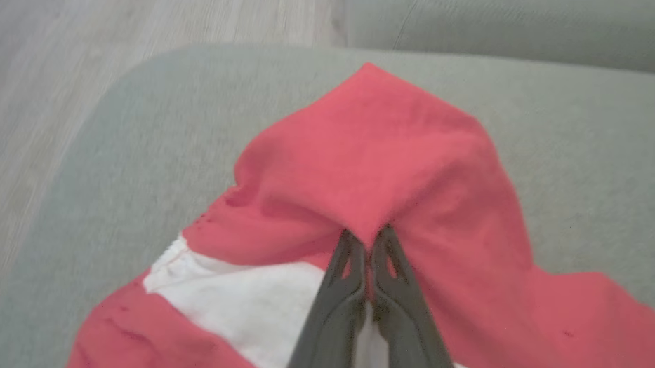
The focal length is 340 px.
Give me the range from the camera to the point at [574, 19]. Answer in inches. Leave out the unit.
15.2

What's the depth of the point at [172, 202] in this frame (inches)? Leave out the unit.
8.2

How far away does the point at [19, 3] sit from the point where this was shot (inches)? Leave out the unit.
35.9

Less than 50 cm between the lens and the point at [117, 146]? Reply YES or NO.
YES

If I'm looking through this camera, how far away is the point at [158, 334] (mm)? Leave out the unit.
142

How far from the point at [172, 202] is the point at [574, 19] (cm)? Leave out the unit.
47.6

